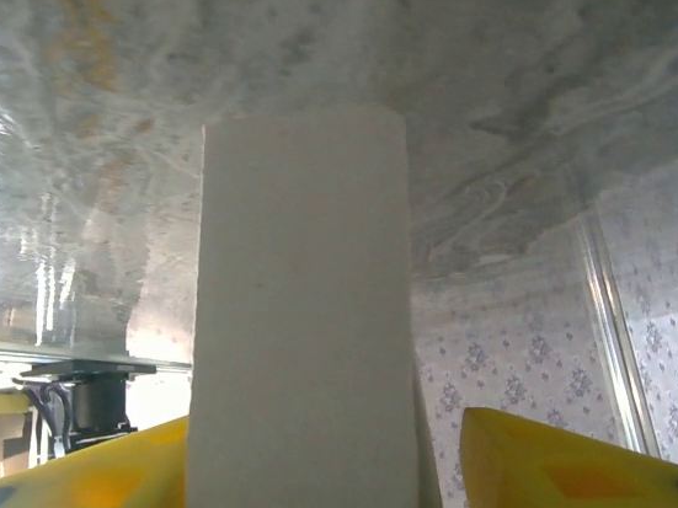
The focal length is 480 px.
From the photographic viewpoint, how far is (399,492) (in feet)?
0.202

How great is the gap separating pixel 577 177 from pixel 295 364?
10.4cm

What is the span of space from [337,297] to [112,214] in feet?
0.268

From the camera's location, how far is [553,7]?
0.219 feet

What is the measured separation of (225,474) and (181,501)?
10 mm

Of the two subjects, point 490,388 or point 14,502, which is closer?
point 14,502

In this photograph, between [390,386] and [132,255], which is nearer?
[390,386]

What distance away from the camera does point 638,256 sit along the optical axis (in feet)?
0.836

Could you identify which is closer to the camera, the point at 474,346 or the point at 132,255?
the point at 132,255

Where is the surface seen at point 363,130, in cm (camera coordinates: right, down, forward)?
(0.3, -1.8, 6.9)

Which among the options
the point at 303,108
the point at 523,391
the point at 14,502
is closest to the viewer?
the point at 14,502

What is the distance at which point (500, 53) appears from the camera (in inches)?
2.96

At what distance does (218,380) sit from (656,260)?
287mm

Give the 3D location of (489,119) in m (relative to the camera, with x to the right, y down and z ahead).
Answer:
(0.030, -0.027, 0.096)

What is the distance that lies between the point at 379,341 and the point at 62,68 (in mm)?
59

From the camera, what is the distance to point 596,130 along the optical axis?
0.105 meters

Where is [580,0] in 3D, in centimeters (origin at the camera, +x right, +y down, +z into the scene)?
(3.3, -3.5, 6.6)

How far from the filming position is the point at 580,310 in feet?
1.724

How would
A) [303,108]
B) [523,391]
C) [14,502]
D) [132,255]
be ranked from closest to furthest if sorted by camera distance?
[14,502] < [303,108] < [132,255] < [523,391]

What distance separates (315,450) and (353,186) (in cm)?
3.6

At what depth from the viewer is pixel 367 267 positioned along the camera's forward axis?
0.066 metres

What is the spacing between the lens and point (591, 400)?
2.792 ft

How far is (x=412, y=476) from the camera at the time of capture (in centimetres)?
6.2
